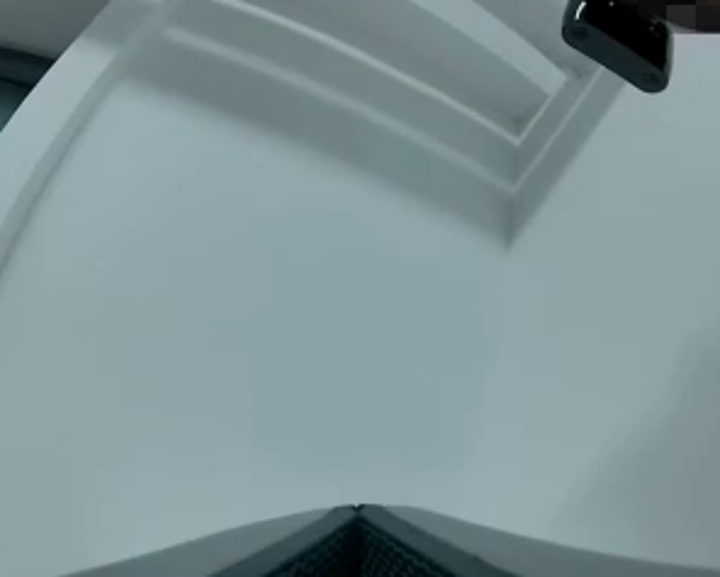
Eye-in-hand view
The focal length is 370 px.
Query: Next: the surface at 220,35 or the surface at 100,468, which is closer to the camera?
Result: The surface at 100,468.
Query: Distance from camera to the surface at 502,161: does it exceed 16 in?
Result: Yes.
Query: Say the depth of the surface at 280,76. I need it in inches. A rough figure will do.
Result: 28 in.
